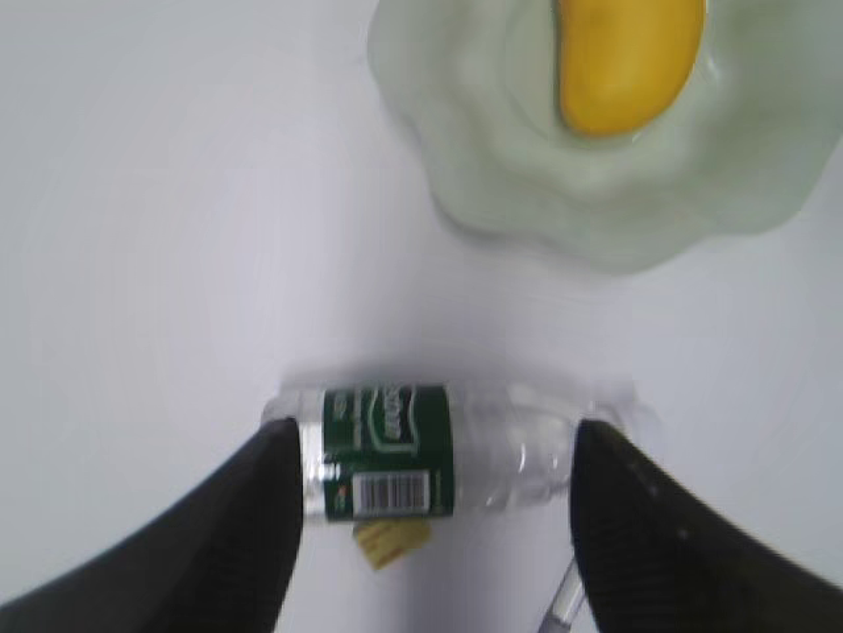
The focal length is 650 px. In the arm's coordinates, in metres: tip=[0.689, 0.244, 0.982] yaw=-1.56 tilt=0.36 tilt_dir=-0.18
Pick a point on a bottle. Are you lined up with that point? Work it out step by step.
Bottle: at (455, 447)
Where the gripper would land: (400, 355)
Gap right in the image ≈ 0.021 m
Gap up in the image ≈ -0.033 m
Image right, in the arm's axes = (cos(yaw), sin(yaw)) = (cos(-1.56), sin(-1.56)) = (0.011, -1.000)
Image up, in the arm's axes = (-sin(yaw), cos(yaw)) = (1.000, 0.011)
Move = gap right · image right + gap up · image up = 0.021 · (0.011, -1.000) + (-0.033) · (1.000, 0.011) = (-0.033, -0.021) m
Goal = tip + move = (0.689, 0.244) + (-0.033, -0.021) = (0.656, 0.223) m
Length of the move = √((-0.033)² + (-0.021)²) = 0.039 m
Lined up (within 0.02 m)? 0.039 ≥ 0.02, so no
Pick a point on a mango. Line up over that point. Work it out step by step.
Mango: at (627, 52)
Where the gripper would land: (400, 355)
Gap right in the image ≈ 0.093 m
Gap up in the image ≈ 0.133 m
Image right, in the arm's axes = (cos(yaw), sin(yaw)) = (cos(-1.56), sin(-1.56)) = (0.011, -1.000)
Image up, in the arm's axes = (-sin(yaw), cos(yaw)) = (1.000, 0.011)
Move = gap right · image right + gap up · image up = 0.093 · (0.011, -1.000) + 0.133 · (1.000, 0.011) = (0.134, -0.092) m
Goal = tip + move = (0.689, 0.244) + (0.134, -0.092) = (0.823, 0.152) m
Length of the move = √(0.134² + (-0.092)²) = 0.163 m
Lined up before moving (within 0.02 m)? 0.163 ≥ 0.02, so no
